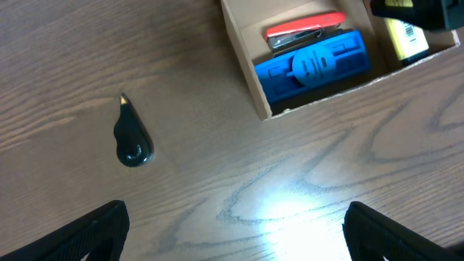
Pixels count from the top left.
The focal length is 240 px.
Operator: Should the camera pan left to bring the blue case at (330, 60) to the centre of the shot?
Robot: no
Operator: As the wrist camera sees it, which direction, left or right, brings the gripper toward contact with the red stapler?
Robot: right
